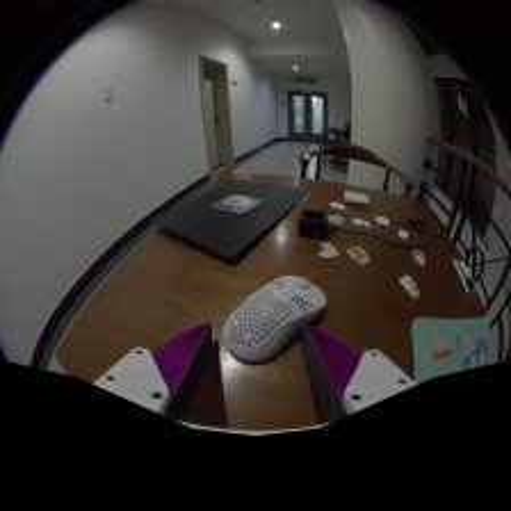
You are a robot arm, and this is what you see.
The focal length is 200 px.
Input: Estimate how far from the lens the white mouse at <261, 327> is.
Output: approx. 16.8 centimeters
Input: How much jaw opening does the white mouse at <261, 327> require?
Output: approx. 5.5 centimeters
